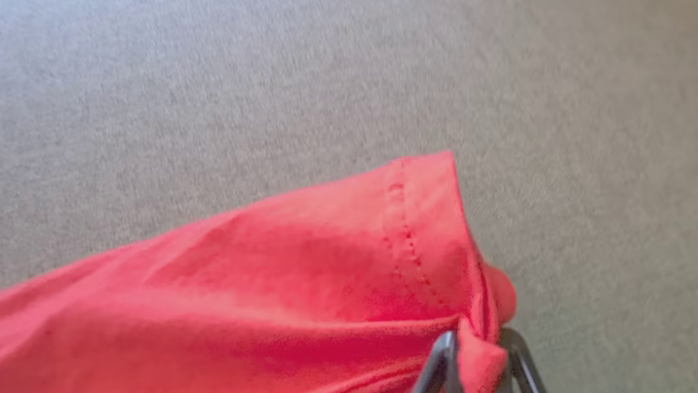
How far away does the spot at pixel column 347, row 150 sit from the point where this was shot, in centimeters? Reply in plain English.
From the lens, the spot at pixel column 347, row 150 is about 21.4cm away.

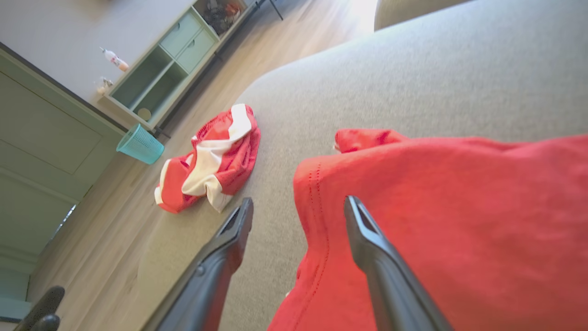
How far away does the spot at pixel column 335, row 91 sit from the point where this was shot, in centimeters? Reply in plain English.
From the lens, the spot at pixel column 335, row 91 is about 27.5cm away.

